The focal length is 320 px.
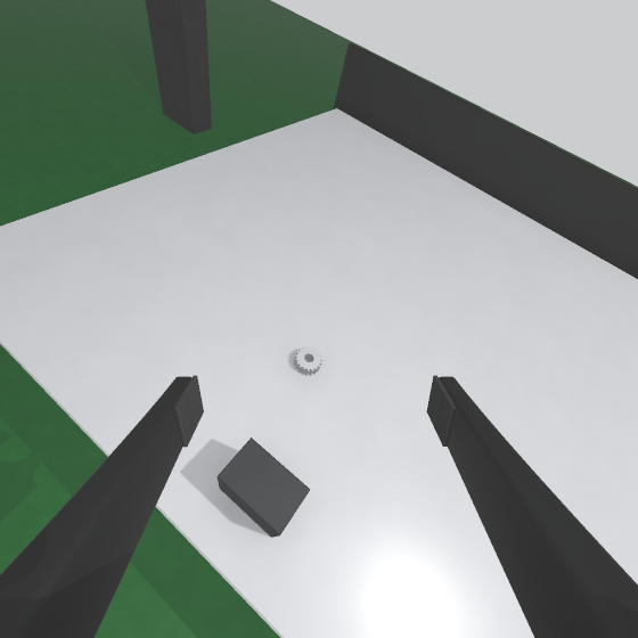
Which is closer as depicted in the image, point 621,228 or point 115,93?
point 621,228

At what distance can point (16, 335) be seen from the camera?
372mm

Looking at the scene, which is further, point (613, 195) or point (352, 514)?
point (613, 195)

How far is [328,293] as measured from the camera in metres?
0.52

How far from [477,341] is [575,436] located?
188 mm

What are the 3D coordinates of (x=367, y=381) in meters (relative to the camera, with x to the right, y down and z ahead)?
(0.068, 0.087, 0.442)

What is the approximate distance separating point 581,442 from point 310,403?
40.6 cm

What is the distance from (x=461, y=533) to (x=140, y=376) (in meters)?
0.41

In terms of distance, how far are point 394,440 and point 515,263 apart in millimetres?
521

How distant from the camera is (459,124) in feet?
2.63

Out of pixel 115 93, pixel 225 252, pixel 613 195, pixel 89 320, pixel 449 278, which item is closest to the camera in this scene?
pixel 89 320

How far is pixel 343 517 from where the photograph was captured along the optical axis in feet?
1.11

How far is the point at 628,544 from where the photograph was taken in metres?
0.39

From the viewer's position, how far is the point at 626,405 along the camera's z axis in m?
0.52

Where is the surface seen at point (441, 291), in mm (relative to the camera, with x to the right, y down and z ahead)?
(227, -52, 585)

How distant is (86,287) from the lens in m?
0.43

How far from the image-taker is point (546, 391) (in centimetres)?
50.3
